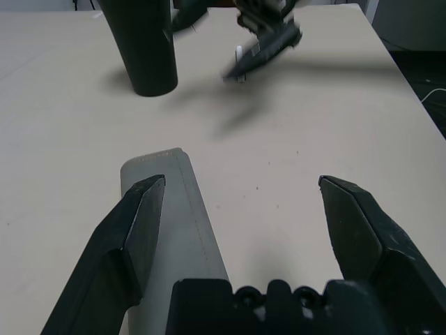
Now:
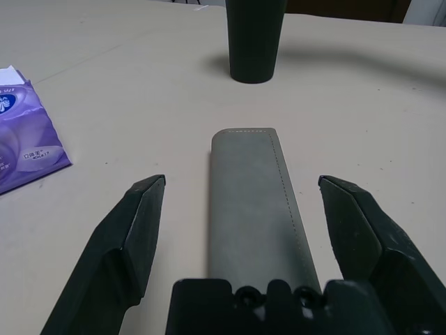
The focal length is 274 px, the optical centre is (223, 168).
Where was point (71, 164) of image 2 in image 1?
out of view
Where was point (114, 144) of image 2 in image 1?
[11, 199]
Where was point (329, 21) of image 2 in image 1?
[228, 13]
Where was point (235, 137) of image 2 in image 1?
[140, 167]
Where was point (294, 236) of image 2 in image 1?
[208, 263]
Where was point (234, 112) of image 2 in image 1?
[142, 132]
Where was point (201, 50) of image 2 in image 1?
[100, 66]
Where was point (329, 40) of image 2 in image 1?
[229, 34]
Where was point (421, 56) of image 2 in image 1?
[312, 39]
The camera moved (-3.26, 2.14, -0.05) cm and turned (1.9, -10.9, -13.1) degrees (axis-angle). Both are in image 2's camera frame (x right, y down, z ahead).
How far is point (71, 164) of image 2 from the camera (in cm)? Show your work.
Match in image 1: out of view, so can't triangulate
Depth by eye ≈ 24.2 cm
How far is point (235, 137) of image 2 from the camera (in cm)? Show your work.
Match in image 1: (140, 167)
Lens distortion: small
With the camera's turn undone = (140, 167) rotated by (-1.9, 10.9, 13.1) degrees = (195, 164)
Disparity in x = 195 - 235 = -40 px
Pixels from centre = 195 - 223 = -28 px
Depth = (focal length × move right - pixels from centre × move ahead) / disparity = (274 × (-3.26) - (-28) × (-0.05)) / (-40) = (-893.24 - 1.4) / (-40) = -894.64 / (-40) = 22.4 cm
